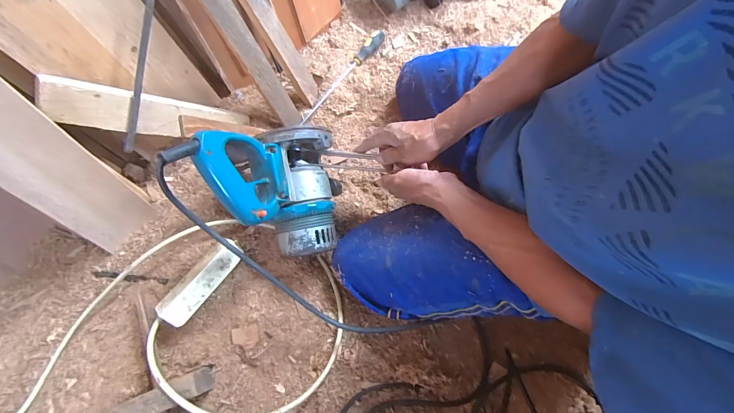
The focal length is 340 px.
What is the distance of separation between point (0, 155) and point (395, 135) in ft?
1.775

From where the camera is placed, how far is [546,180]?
1.088 feet

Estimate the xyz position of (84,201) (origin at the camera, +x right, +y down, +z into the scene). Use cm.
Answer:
(-45.5, -0.8, 54.7)

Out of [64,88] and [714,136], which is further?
[64,88]

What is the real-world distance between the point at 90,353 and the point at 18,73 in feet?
1.507

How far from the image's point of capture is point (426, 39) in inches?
34.79

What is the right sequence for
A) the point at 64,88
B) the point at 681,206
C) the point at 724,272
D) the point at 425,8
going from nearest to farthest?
the point at 724,272, the point at 681,206, the point at 64,88, the point at 425,8

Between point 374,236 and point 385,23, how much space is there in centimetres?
61.8

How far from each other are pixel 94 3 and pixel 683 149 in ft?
2.480

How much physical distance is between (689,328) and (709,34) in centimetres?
17.5

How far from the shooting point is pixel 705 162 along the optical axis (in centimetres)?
21.0

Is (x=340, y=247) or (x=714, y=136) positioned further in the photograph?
(x=340, y=247)

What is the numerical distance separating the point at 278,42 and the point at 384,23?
33.9 cm

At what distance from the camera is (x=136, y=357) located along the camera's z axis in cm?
58.0

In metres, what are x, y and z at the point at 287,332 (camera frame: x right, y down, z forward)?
(-0.143, 0.226, 0.612)

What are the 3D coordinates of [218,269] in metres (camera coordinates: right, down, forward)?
(-0.258, 0.110, 0.591)

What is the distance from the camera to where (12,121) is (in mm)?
453

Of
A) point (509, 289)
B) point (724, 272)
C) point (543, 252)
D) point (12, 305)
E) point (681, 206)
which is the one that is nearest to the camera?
point (724, 272)

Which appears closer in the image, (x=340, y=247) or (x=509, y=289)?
(x=509, y=289)

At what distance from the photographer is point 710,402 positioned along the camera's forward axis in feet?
0.685

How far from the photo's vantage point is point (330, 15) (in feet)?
2.815

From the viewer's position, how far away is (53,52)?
0.515m

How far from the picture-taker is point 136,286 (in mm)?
614
